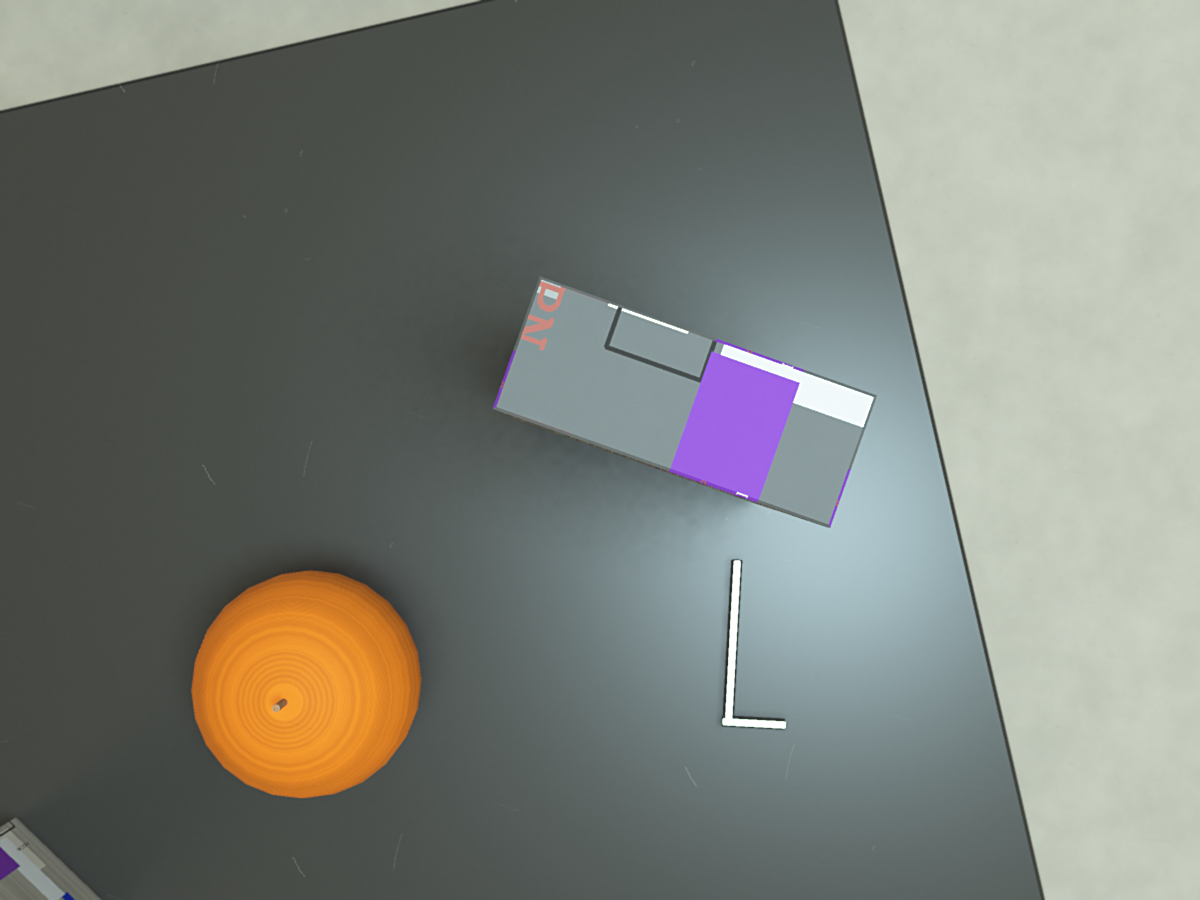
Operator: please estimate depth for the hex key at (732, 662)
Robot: 19.7 inches
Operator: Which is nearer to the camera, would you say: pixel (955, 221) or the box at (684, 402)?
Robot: the box at (684, 402)
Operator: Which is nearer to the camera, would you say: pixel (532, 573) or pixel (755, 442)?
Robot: pixel (755, 442)
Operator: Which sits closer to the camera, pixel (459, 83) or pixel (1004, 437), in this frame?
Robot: pixel (459, 83)
